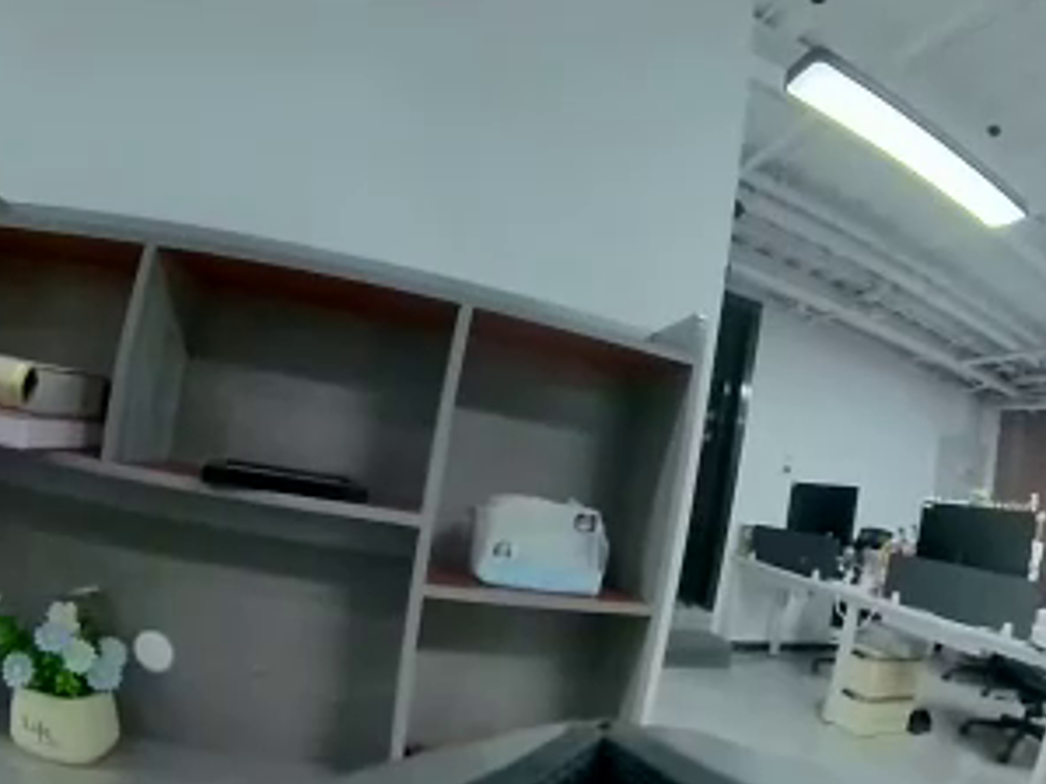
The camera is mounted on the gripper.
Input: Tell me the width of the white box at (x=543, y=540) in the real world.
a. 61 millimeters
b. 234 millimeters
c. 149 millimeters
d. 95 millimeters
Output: d
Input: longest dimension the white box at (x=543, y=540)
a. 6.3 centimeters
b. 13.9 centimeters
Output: b
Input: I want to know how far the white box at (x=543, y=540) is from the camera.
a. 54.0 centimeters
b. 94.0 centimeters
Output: a
